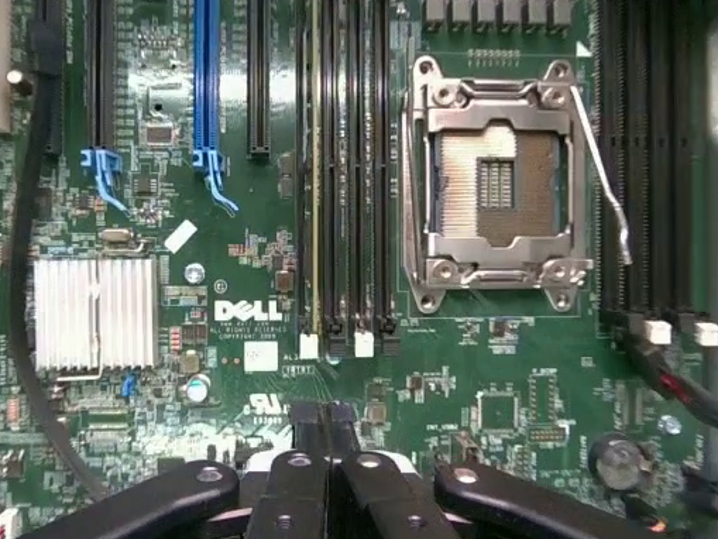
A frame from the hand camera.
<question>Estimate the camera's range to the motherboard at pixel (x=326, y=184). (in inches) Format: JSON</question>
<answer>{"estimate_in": 8.6}</answer>
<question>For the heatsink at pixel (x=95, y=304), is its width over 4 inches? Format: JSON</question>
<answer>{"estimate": false}</answer>
